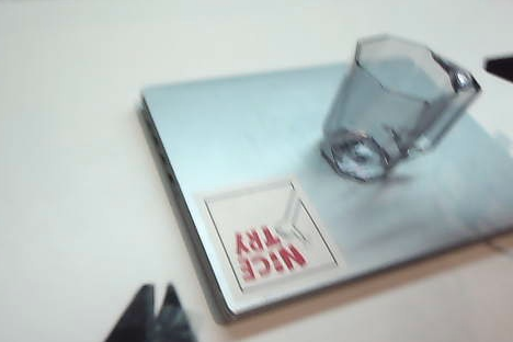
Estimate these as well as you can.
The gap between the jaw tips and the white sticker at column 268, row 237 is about 28 cm.
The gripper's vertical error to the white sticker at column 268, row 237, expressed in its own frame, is 18 cm down.
